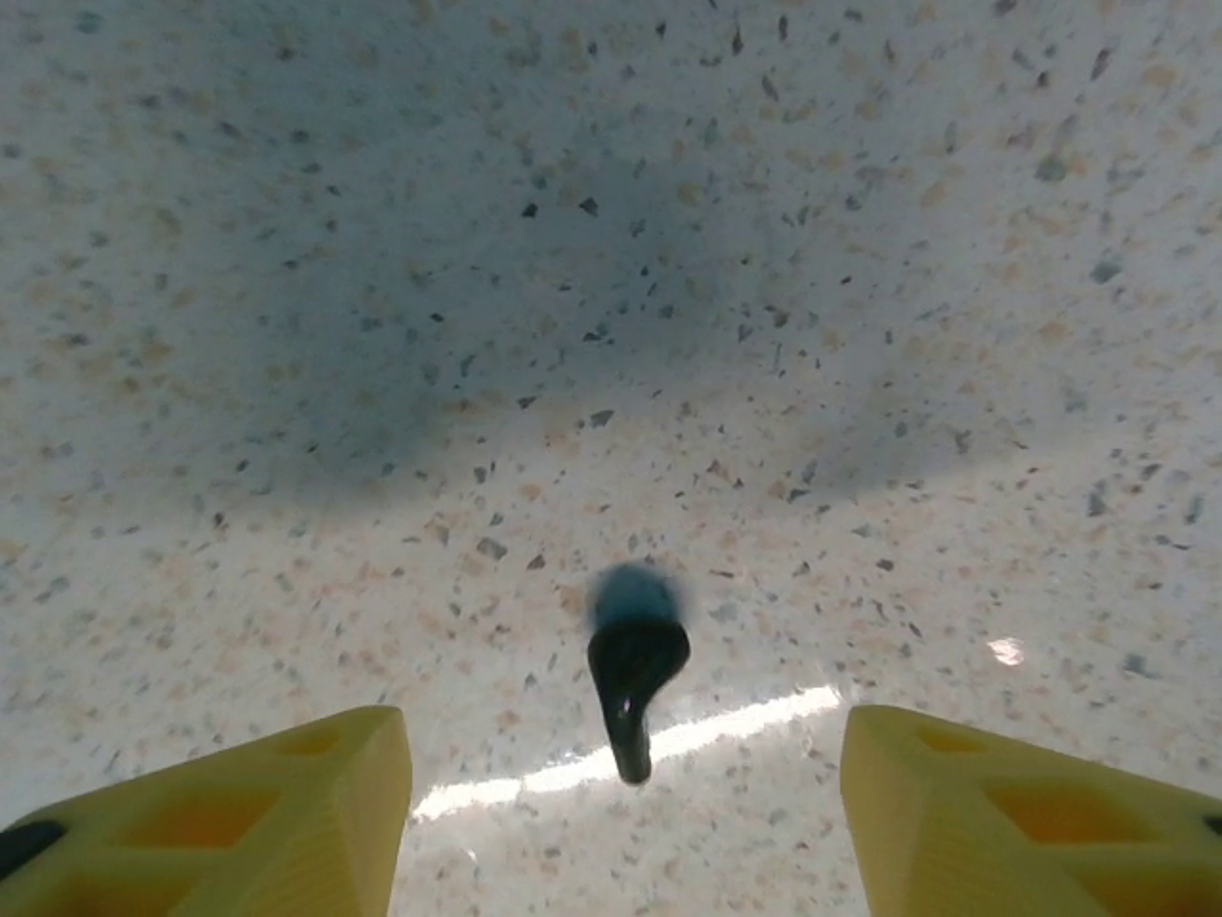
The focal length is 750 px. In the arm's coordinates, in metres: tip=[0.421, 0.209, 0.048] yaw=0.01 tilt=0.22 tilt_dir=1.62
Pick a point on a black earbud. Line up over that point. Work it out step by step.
Black earbud: at (634, 665)
Going straight down, the gripper lands at: (625, 649)
Offset right in the image ≈ 0.002 m
Offset up in the image ≈ -0.002 m
Image right, in the arm's axes = (cos(yaw), sin(yaw)) = (cos(0.01), sin(0.01)) = (1.000, 0.010)
Image up, in the arm's axes = (-sin(yaw), cos(yaw)) = (-0.010, 1.000)
Move = offset right × image right + offset up × image up = 0.002 × (1.000, 0.010) + (-0.002) × (-0.010, 1.000) = (0.002, -0.002) m
Target = tip + move = (0.421, 0.209) + (0.002, -0.002) = (0.423, 0.207) m
Length of the move = √(0.002² + (-0.002)²) = 0.003 m
Already lined up (within 0.02 m)? 0.003 < 0.02, so yes
